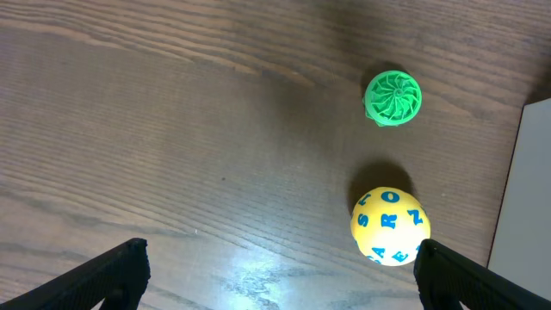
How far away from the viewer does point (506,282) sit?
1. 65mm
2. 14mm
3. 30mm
1

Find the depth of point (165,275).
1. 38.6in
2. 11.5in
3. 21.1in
2

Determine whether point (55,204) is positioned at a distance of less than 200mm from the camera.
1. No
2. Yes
1

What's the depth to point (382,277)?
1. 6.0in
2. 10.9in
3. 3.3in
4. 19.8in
2

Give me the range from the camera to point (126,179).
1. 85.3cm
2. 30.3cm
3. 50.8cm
2

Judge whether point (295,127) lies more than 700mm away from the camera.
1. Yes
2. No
2

